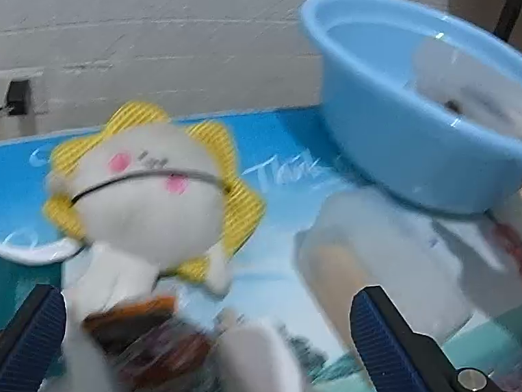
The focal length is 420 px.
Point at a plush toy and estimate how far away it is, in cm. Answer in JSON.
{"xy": [155, 195], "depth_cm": 19.3}
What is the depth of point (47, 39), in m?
0.68
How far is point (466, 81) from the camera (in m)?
0.23
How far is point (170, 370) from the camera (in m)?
0.16
